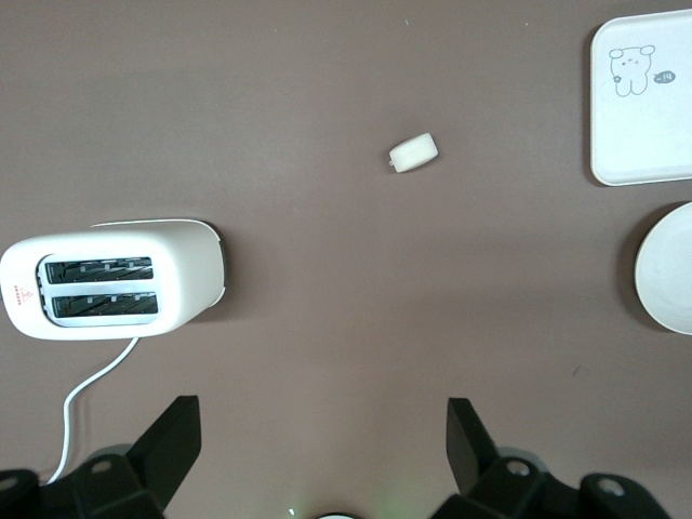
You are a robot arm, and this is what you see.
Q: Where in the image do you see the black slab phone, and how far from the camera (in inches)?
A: There isn't a black slab phone in this view.
Q: The tray — depth, in inches? Tell me briefly.
A: Depth: 22.8 in.
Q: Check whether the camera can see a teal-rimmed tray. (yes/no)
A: no
Q: Give a pixel on the plate, and its distance along the optical axis in inches.
A: (670, 271), 24.1 in
